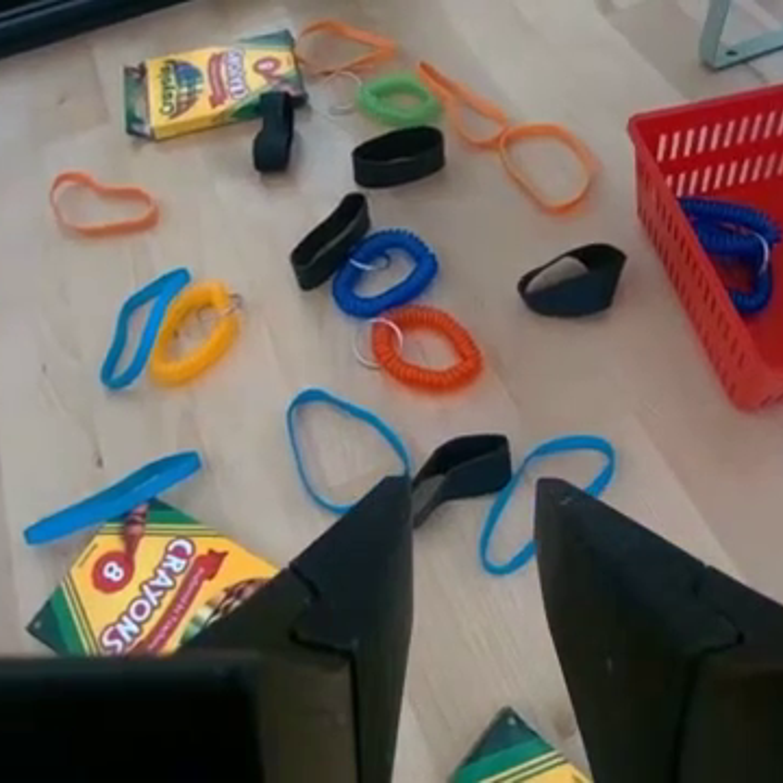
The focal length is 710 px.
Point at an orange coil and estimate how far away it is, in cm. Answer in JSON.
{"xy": [416, 316], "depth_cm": 35.4}
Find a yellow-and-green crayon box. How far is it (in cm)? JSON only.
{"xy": [194, 88], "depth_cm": 45.0}
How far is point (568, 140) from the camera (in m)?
0.413
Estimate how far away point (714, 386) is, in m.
0.326
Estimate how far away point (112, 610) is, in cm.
28.5
